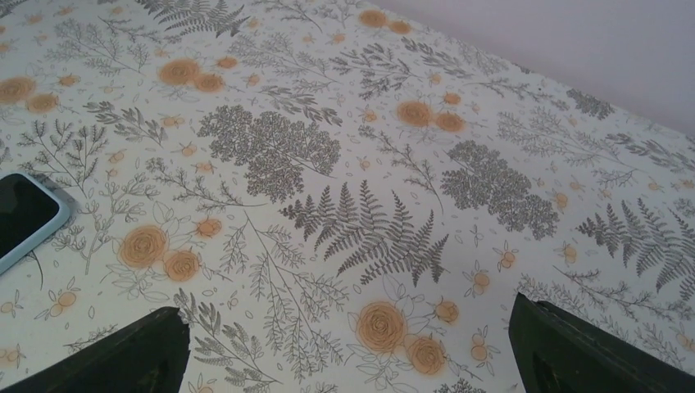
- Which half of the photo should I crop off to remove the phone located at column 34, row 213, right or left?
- Left.
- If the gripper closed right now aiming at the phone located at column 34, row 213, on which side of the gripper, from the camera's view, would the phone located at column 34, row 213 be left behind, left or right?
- Left.
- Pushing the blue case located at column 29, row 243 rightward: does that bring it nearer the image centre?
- Yes.
